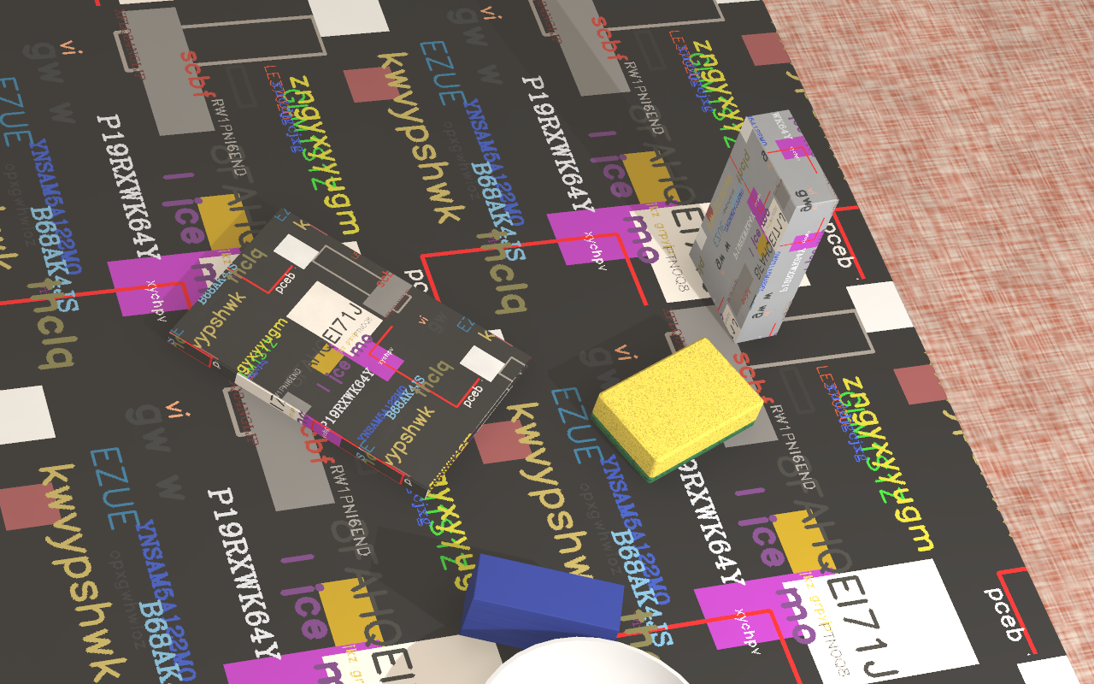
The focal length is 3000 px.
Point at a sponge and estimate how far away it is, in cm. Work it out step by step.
Position in the image: (676, 409)
Edges: (652, 365), (701, 453)
Apparent span = √((701 − 652)² + (453 − 365)²) = 101 px
Actual span ≈ 7.6 cm
Distance = focal length × actual span / apparent span = 3000 × 7.6 / 101 = 225.7 cm
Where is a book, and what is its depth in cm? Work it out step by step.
Position in the image: (350, 351)
Edges: (223, 272), (479, 428)
Apparent span = √((479 − 223)² + (428 − 272)²) = 300 px
Actual span ≈ 22.6 cm
Distance = focal length × actual span / apparent span = 3000 × 22.6 / 300 = 226.0 cm
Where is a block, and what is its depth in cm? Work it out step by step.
Position in the image: (537, 604)
Edges: (466, 593), (619, 627)
Apparent span = √((619 − 466)² + (627 − 593)²) = 157 px
Actual span ≈ 10.9 cm
Distance = focal length × actual span / apparent span = 3000 × 10.9 / 157 = 208.3 cm
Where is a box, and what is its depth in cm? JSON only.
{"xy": [762, 226], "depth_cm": 224.9}
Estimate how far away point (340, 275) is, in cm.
226.4
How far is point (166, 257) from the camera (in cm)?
225.3
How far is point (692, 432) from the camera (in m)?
2.224
